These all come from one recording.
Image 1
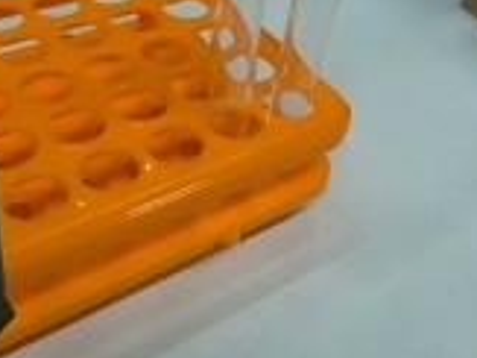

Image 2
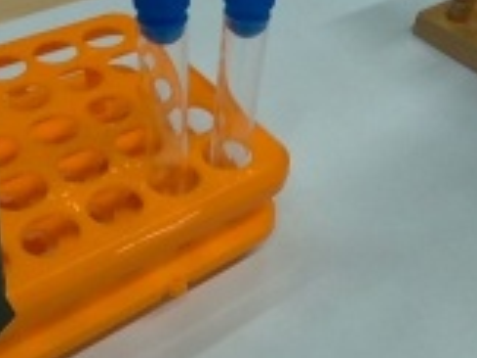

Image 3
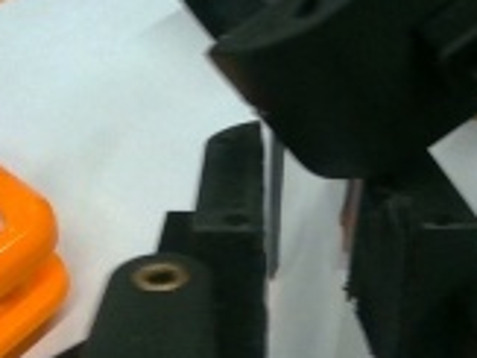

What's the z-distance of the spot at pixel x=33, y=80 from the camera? 13 inches.
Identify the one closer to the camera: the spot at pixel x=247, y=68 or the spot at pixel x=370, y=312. The spot at pixel x=247, y=68.
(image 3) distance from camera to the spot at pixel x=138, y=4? 15 inches.
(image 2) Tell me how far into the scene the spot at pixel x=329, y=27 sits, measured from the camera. 15 inches.
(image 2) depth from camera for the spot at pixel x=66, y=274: 7 inches.
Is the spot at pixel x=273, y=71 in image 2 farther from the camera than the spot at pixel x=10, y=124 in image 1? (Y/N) Y.
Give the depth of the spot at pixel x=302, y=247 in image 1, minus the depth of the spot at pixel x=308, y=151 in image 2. -3 inches.
